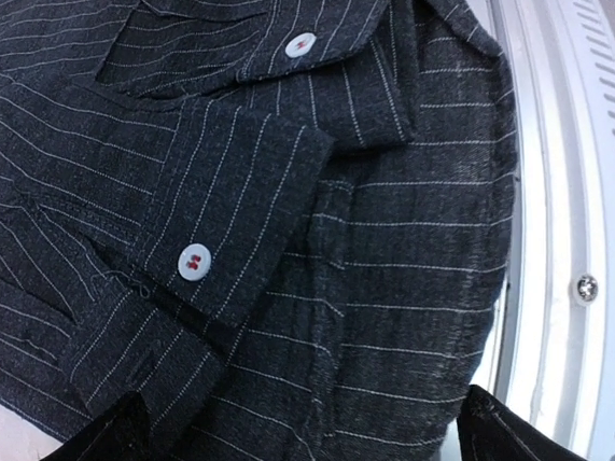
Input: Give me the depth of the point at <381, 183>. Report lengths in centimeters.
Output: about 10.4 centimeters
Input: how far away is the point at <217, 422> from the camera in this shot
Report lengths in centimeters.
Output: about 9.4 centimeters
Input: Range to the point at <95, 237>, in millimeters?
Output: about 120 millimeters
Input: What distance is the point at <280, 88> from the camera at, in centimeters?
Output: about 11.5 centimeters
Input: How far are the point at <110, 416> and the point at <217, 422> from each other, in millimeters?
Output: about 33 millimeters
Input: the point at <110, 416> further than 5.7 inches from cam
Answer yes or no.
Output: no
